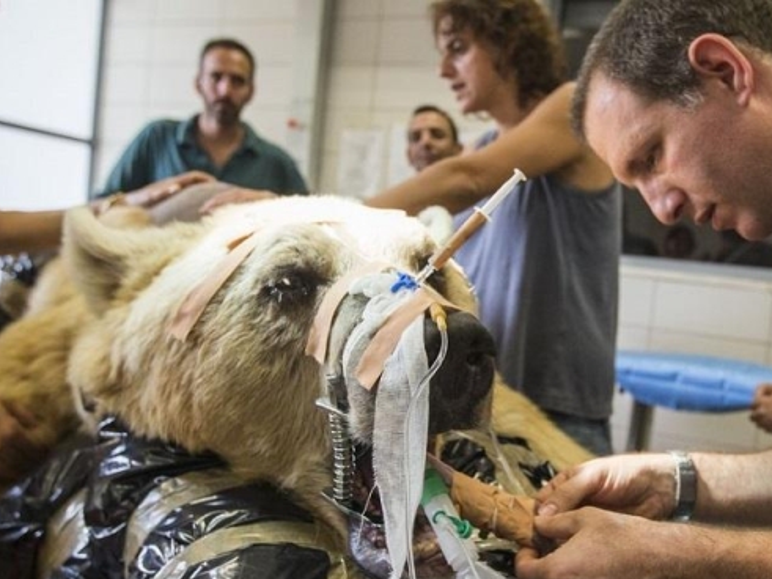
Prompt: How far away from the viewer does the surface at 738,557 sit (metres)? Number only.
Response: 1.01

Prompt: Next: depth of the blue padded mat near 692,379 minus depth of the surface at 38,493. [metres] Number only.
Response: 1.77

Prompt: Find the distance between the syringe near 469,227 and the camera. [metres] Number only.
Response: 1.11

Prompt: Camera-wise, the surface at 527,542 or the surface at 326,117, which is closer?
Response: surface at 527,542

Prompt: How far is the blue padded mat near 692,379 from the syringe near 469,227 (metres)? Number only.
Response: 2.15

